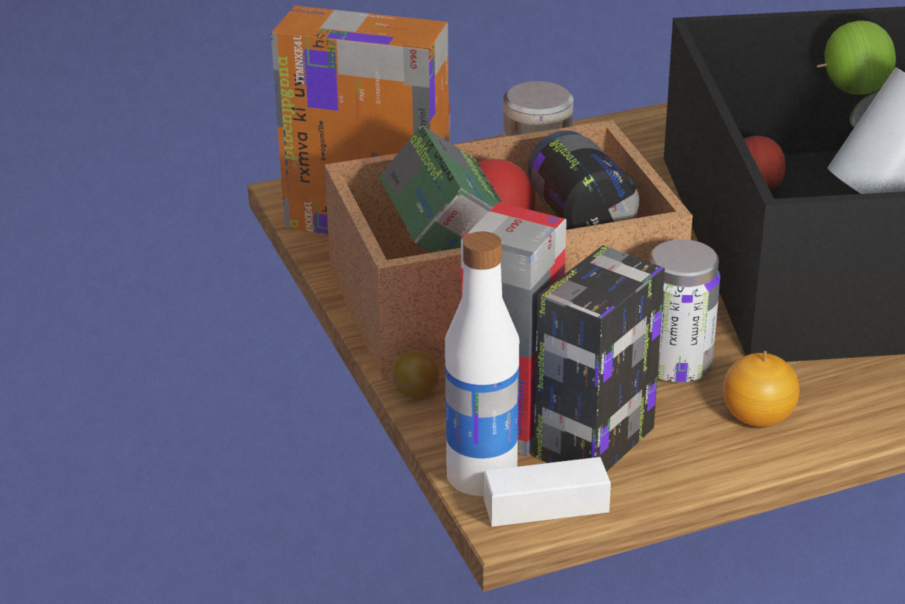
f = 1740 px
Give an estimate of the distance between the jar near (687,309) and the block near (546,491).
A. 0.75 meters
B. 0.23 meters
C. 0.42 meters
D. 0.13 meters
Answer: B
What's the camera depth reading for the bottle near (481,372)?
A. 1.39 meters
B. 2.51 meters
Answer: A
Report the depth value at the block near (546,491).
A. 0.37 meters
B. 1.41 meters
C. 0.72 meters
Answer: B
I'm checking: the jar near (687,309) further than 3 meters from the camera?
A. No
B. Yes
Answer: A
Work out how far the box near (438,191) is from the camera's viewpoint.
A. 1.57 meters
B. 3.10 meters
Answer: A
